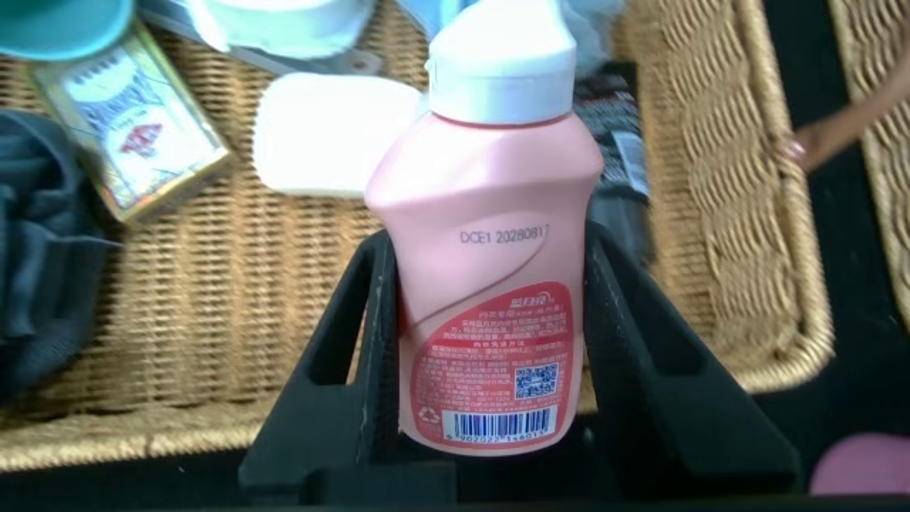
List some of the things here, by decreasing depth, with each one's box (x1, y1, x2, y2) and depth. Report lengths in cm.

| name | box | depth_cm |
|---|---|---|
| wicker basket | [829, 0, 910, 330] | 27.6 |
| pink object | [810, 434, 910, 495] | 24.2 |
| black package | [574, 63, 654, 266] | 23.9 |
| wicker basket | [0, 0, 832, 471] | 23.0 |
| playing card box | [28, 21, 235, 226] | 22.3 |
| white soap bar | [253, 73, 425, 198] | 21.8 |
| dark cloth | [0, 110, 109, 407] | 19.6 |
| wooden handle | [783, 21, 910, 172] | 18.8 |

